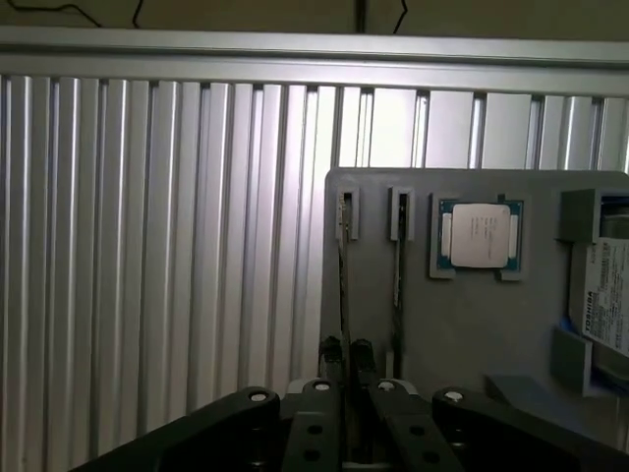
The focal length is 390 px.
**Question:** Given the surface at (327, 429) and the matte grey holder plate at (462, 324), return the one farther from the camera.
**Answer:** matte grey holder plate at (462, 324)

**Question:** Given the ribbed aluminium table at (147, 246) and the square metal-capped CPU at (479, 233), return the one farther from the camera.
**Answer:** ribbed aluminium table

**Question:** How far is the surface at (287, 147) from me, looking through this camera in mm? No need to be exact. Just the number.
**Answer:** 283

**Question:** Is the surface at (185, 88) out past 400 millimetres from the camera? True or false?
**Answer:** False.

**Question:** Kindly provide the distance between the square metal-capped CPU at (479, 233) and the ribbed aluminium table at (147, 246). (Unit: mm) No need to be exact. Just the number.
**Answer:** 240

